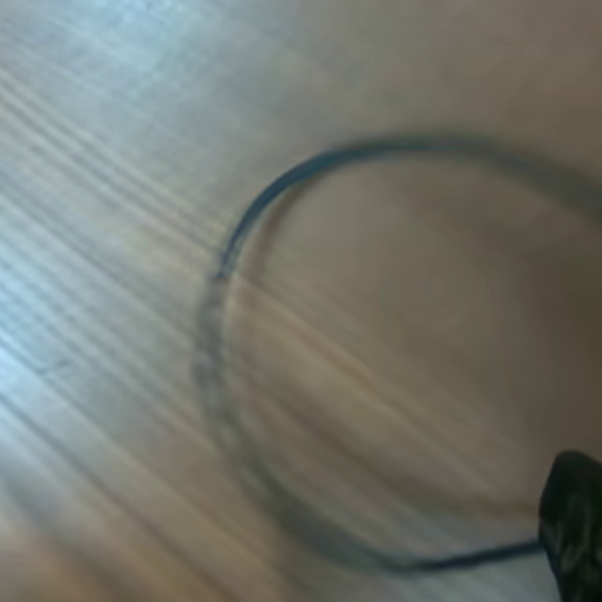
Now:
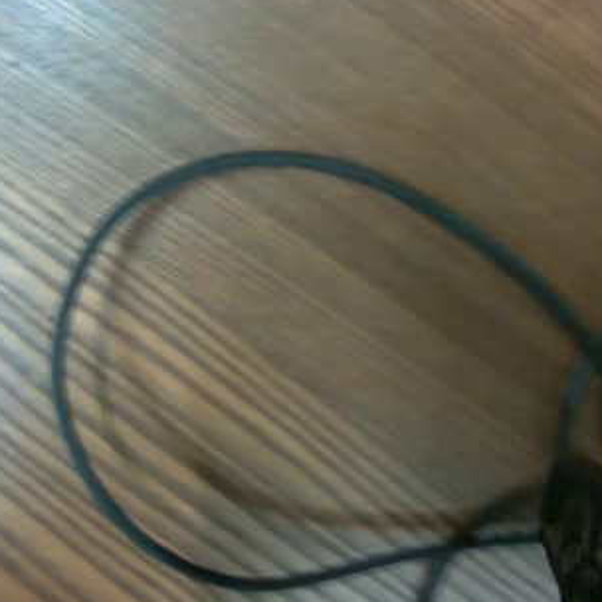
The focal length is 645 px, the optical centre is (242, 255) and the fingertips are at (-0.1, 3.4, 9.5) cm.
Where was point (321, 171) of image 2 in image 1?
[460, 154]
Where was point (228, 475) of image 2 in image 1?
[380, 459]
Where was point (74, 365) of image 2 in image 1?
[226, 352]
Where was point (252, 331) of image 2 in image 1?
[398, 312]
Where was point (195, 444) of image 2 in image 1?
[346, 429]
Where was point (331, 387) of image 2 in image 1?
[481, 368]
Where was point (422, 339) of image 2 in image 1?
[570, 318]
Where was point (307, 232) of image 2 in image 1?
[448, 213]
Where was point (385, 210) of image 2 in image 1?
[528, 191]
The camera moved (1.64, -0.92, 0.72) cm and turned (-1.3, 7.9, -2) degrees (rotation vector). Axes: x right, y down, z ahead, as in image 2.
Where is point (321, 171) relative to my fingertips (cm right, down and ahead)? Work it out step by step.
Match in image 1: (460, 154)
Lens distortion: small
With the camera's turn undone = (460, 154) rotated by (1.3, -7.9, 2) degrees = (369, 149)
Parallax in x = 369 - 321 = 48 px
Pixels from centre = 369 - 242 = 127 px
Depth = (focal length × move right - pixels from centre × move ahead) / parallax = (645 × 1.64 - 127 × 0.72) / 48 = (1057.8 - 91.44) / 48 = 966.36 / 48 = 20.1 cm
Right of the camera = (x - centre x) × depth / focal length = (321 - 242) × 20.1 / 645 = 2.5 cm
Down from the camera = (y - centre y) × depth / focal length = (171 - 255) × 20.1 / 645 = -2.6 cm
From the fingertips = (right, down, depth) - fingertips = (2.5, -2.6, 20.1) - (-0.1, 3.4, 9.5) = (2.6, -6.0, 10.6) cm
Would the fingertips close on that exact spot? no
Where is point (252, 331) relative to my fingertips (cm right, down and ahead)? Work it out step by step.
Match in image 1: (398, 312)
Lens distortion: small
With the camera's turn undone = (398, 312) rotated by (1.3, -7.9, 2) degrees = (304, 300)
Parallax in x = 304 - 252 = 52 px
Pixels from centre = 304 - 242 = 62 px
Depth = (focal length × move right - pixels from centre × move ahead) / parallax = (645 × 1.64 - 62 × 0.72) / 52 = (1057.8 - 44.64) / 52 = 1013.16 / 52 = 19.5 cm
Right of the camera = (x - centre x) × depth / focal length = (252 - 242) × 19.5 / 645 = 0.3 cm
Down from the camera = (y - centre y) × depth / focal length = (331 - 255) × 19.5 / 645 = 2.3 cm
From the fingertips = (right, down, depth) - fingertips = (0.3, 2.3, 19.5) - (-0.1, 3.4, 9.5) = (0.4, -1.1, 10.0) cm
Would the fingertips close on that exact spot? no
